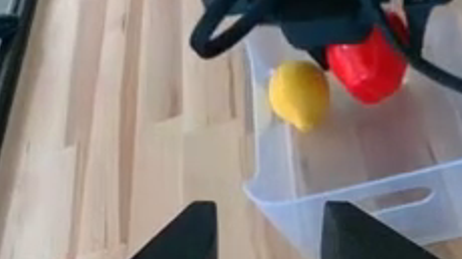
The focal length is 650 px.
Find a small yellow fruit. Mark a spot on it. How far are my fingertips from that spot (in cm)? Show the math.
Where the fingertips would meet: at (282, 236), depth ≈ 11.0 cm
Small yellow fruit: at (300, 83), depth ≈ 47.0 cm
Forward = object depth − fingertip depth = 47.0 − 11.0 = 36.0 cm
Right of the fingertips ≈ 4.6 cm
Down from the fingertips ≈ -4.8 cm
Distance = √(forward² + right² + down²) = √(36.0² + 4.6² + (-4.8)²) = 36.6 cm
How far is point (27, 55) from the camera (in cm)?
72.1
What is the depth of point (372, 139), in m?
0.460
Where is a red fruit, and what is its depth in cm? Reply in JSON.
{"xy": [366, 65], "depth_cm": 41.9}
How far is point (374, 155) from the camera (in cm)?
45.0
